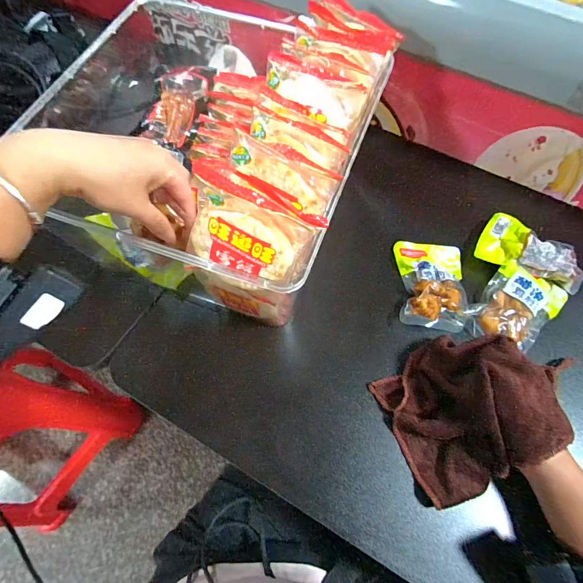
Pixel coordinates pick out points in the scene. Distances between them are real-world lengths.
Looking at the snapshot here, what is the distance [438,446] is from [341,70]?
370 millimetres

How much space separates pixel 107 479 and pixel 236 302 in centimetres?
99.1

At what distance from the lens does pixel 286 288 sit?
0.835 feet

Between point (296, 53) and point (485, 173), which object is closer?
point (296, 53)

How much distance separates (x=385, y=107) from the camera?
0.523m

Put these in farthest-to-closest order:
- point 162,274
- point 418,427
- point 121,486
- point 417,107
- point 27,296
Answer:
point 121,486
point 417,107
point 162,274
point 418,427
point 27,296

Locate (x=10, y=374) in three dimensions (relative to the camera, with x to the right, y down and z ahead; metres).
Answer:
(-0.567, 0.173, 0.690)

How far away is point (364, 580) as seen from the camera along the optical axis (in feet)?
1.140

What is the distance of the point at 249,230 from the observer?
0.248 metres

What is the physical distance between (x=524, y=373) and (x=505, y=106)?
0.345 meters

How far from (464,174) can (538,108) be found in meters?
0.121

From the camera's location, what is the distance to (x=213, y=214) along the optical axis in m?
0.253

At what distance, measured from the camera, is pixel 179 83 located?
444 millimetres

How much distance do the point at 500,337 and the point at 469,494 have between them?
15.1 cm

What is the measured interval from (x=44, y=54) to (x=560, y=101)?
0.679 meters

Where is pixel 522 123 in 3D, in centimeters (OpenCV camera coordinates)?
(28.9, -20.6, 44.3)

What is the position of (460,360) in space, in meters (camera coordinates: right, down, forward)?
(0.160, 0.067, 0.315)

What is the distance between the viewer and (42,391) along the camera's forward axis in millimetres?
761

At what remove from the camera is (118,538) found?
3.041 feet

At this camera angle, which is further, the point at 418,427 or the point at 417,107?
the point at 417,107

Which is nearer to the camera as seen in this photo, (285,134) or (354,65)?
(285,134)

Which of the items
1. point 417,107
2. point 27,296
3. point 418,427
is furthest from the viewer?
point 417,107

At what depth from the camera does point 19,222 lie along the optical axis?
223mm
